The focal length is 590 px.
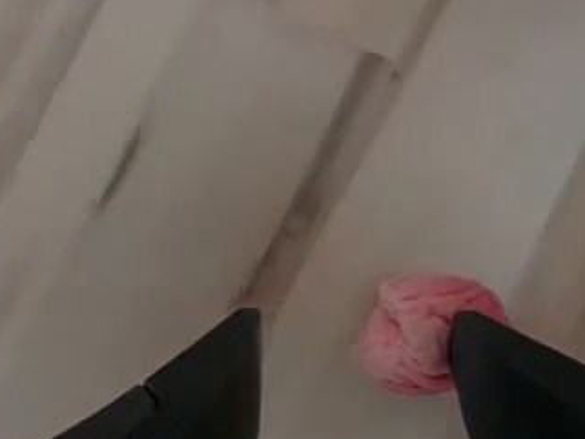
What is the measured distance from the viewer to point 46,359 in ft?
0.44

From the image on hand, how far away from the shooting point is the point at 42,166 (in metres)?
0.14

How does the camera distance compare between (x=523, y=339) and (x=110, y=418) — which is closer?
(x=110, y=418)

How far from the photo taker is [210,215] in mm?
134

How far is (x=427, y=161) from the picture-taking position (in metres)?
0.13

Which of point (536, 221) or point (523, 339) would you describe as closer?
point (523, 339)

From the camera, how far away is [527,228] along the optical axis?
0.13m

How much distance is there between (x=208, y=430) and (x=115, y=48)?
0.10 metres

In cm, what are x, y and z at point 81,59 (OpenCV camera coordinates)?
(-4.8, -3.7, 13.7)

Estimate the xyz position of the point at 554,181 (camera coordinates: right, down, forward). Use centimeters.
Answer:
(5.9, -0.9, 13.1)

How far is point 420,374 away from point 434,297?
1.5 centimetres

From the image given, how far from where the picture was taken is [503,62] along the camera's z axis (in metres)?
0.13

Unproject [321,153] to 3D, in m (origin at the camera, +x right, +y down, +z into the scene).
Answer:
(0.007, -0.015, 0.134)

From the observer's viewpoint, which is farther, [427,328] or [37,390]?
[37,390]

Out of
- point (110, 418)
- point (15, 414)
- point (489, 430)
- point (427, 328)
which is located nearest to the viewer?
point (110, 418)

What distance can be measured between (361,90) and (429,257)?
4.1 centimetres

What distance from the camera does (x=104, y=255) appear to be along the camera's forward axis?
5.30 inches

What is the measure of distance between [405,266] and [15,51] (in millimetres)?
102

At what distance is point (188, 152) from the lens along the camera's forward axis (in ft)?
0.44

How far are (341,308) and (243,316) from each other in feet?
0.12

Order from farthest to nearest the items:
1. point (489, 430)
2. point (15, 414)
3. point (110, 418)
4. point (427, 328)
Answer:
point (15, 414)
point (427, 328)
point (489, 430)
point (110, 418)

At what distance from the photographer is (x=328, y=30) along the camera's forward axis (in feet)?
0.44
